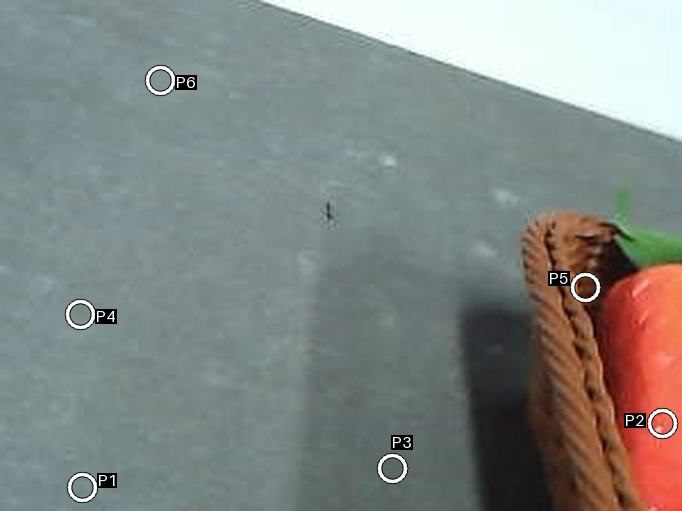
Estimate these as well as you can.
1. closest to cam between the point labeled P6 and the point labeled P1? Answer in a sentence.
Pretty sure it's the point labeled P1.
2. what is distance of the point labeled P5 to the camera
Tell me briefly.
Around 39.8 cm.
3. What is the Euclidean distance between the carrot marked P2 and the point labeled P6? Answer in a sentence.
It comes to 34.1 cm.
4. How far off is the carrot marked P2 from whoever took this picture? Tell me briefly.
32.4 cm, roughly.
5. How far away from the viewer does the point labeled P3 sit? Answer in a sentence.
That's 34.4 cm.
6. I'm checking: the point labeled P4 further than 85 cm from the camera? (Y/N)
N
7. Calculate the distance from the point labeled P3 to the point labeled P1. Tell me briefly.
Estimated: 10.7 cm.
